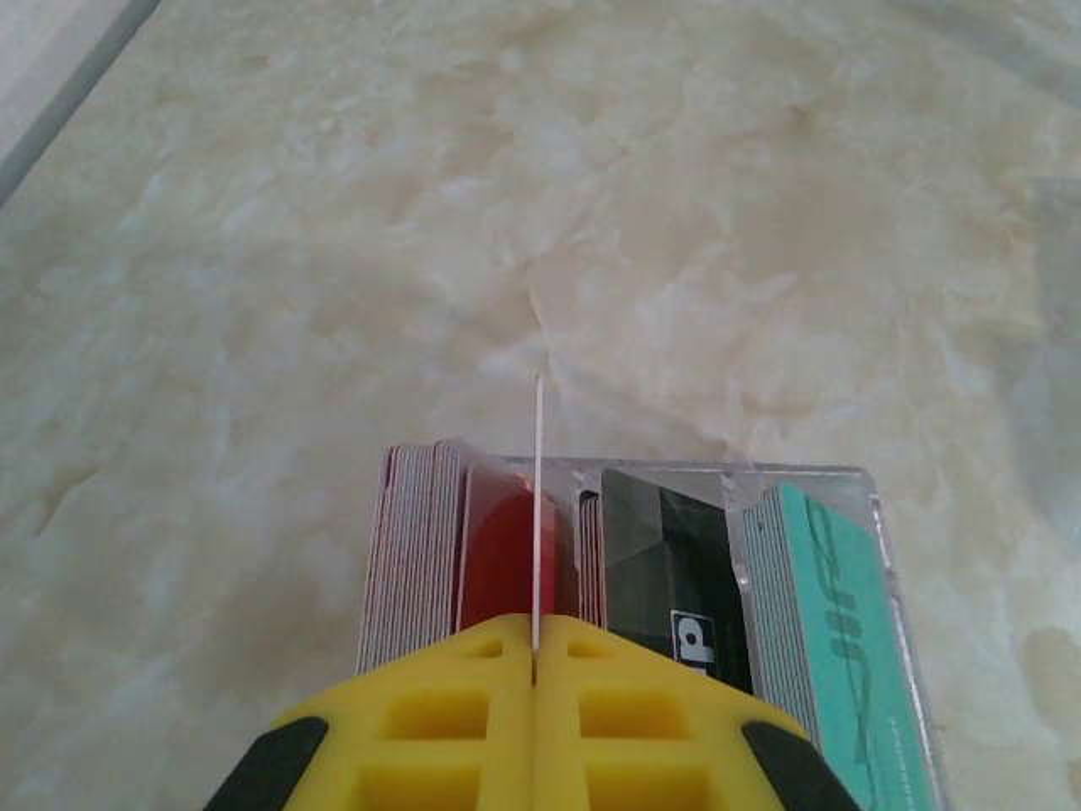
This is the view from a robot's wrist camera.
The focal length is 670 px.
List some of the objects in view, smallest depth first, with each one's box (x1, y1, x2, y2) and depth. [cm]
red card: [458, 461, 557, 630]; 12.8 cm
teal business card: [779, 483, 934, 811]; 13.7 cm
black business card: [601, 468, 752, 693]; 14.2 cm

